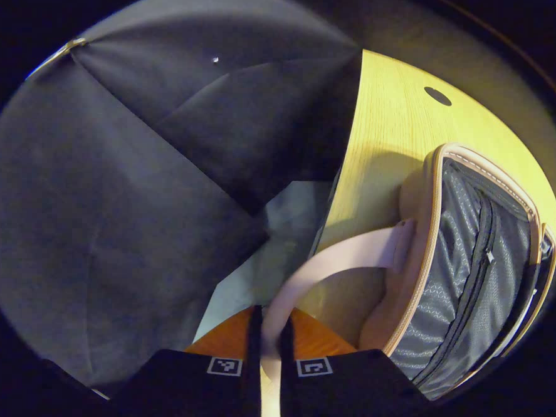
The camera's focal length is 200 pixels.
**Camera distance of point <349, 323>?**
around 12.6cm

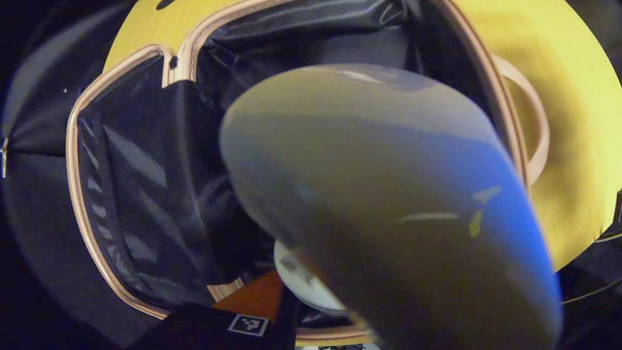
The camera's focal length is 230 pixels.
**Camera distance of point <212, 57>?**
around 17.8cm

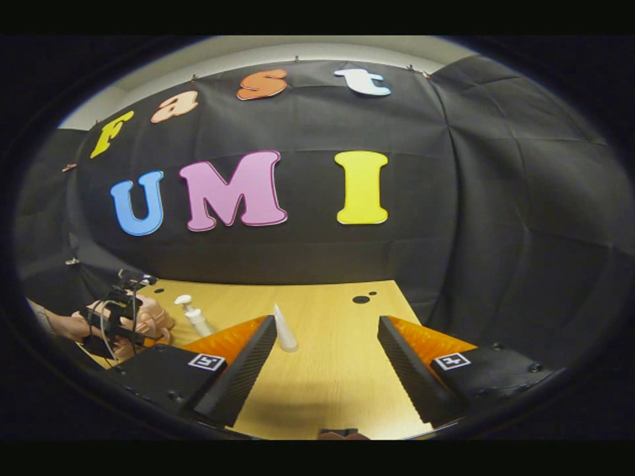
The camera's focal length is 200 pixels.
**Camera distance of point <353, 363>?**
around 33.2cm

